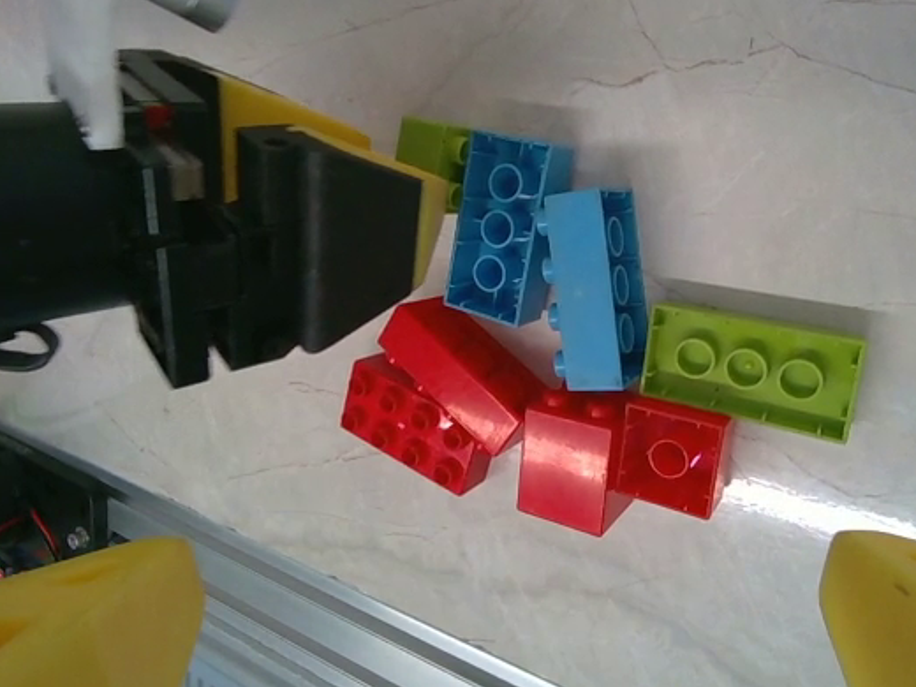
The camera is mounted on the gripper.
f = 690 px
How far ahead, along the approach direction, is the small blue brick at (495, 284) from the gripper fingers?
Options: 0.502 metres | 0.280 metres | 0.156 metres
0.156 metres
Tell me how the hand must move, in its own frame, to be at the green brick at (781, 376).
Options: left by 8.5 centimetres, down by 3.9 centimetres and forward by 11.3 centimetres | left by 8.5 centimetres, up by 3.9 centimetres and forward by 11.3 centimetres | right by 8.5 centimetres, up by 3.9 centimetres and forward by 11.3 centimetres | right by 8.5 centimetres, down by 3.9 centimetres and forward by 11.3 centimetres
right by 8.5 centimetres, down by 3.9 centimetres and forward by 11.3 centimetres
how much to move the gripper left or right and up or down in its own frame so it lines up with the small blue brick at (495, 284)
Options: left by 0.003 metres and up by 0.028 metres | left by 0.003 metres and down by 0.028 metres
left by 0.003 metres and down by 0.028 metres
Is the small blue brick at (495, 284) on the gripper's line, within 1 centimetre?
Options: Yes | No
No
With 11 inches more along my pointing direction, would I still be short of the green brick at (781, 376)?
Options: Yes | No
No
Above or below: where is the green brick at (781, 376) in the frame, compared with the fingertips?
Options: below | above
above
